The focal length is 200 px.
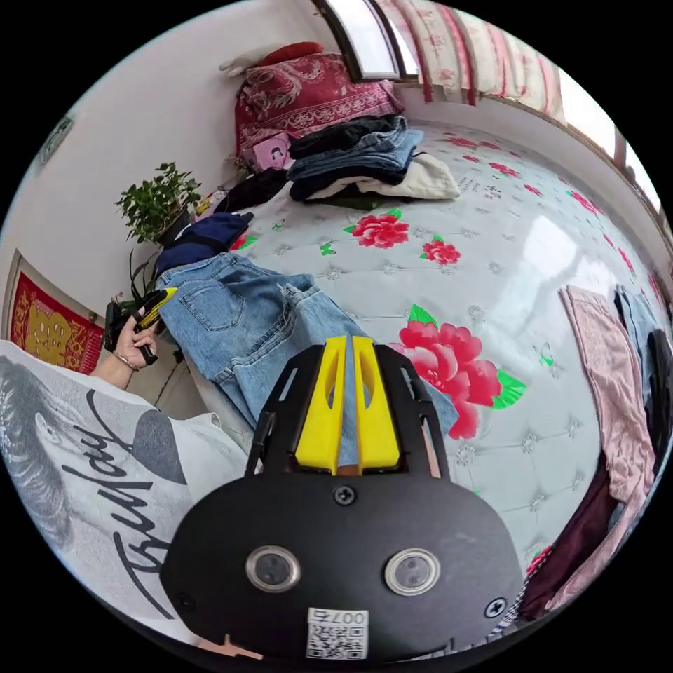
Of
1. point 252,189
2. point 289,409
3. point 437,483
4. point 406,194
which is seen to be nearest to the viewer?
point 437,483

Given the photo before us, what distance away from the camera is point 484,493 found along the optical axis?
18.8 cm

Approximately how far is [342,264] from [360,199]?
0.847ft

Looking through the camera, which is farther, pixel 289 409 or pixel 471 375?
pixel 471 375

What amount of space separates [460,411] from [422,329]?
0.15m

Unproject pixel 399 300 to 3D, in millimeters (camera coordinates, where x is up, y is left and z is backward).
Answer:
(78, -122, -351)

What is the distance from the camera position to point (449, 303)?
1.058ft

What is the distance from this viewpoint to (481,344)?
27.9cm

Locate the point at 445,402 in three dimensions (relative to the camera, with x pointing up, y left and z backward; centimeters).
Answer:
(-8.5, -15.6, -24.5)

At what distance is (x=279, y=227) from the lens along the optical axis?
1.841 ft

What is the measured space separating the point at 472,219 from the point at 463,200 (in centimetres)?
10.3

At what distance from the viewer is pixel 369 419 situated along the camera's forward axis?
0.231ft

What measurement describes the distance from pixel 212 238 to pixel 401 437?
2.513 feet

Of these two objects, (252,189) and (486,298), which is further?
(252,189)

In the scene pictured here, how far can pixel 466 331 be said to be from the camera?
0.968 feet

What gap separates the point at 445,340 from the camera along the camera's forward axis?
300 mm

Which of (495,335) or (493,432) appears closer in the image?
(493,432)

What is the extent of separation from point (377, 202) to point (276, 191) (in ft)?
1.67

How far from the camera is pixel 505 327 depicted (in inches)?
10.84

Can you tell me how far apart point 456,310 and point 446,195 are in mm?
392

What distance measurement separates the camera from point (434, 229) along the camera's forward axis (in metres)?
0.40

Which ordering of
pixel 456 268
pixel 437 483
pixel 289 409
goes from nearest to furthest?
pixel 437 483, pixel 289 409, pixel 456 268

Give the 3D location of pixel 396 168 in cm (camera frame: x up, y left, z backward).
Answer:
(43.1, -15.3, -36.3)
